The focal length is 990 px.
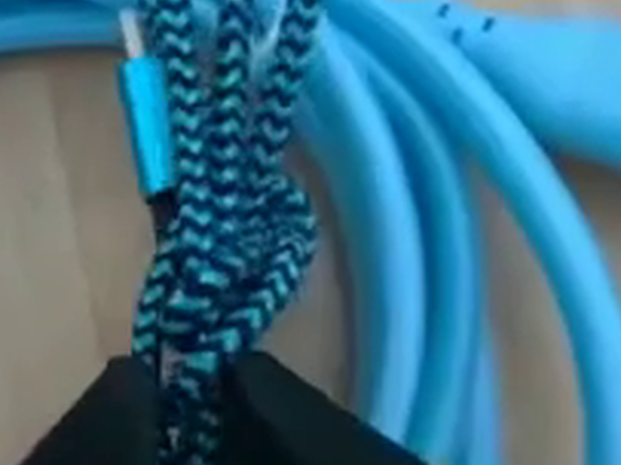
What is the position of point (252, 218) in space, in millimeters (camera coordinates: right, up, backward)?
(-7, 2, -112)

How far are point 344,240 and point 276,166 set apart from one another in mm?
27

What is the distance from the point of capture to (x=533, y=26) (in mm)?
135

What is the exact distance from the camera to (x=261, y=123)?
11.6 centimetres

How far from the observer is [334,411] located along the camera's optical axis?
90 mm

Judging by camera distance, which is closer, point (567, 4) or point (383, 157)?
point (383, 157)

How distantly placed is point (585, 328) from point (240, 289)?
0.127ft

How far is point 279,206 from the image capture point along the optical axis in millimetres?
115

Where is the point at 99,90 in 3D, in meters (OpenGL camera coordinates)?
(-0.032, 0.021, -0.145)

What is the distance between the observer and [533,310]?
141mm

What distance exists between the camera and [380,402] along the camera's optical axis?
0.392 feet

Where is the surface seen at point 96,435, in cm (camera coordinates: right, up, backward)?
(-1.8, -1.7, -7.9)

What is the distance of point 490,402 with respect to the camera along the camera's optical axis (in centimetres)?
12.8

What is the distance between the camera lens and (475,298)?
12.6 cm

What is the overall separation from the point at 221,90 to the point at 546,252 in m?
0.042

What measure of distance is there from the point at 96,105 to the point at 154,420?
7.1 cm

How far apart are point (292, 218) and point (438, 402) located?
0.028m

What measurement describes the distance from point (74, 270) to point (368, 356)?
0.145 feet

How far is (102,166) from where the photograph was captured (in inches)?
5.61
